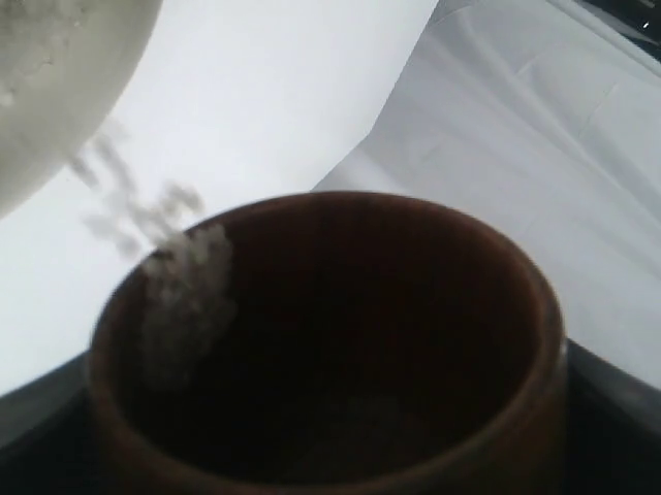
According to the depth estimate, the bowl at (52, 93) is 13 cm from the camera.
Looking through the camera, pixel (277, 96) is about 38 cm away.
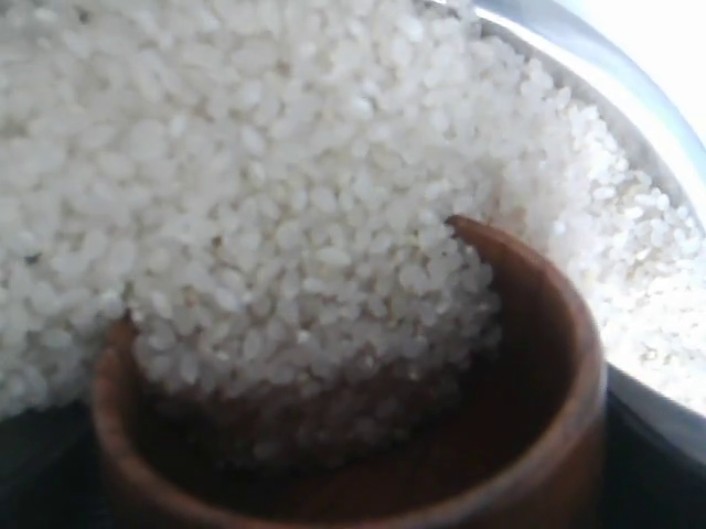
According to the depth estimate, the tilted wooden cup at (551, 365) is 9 cm from the camera.
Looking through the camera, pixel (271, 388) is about 9 cm away.
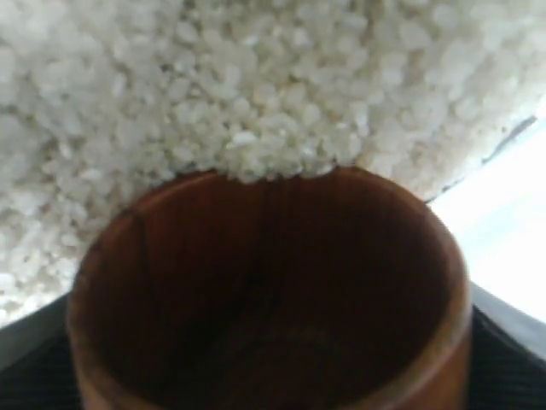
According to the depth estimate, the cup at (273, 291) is 11 cm from the camera.
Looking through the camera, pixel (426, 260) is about 9 cm away.
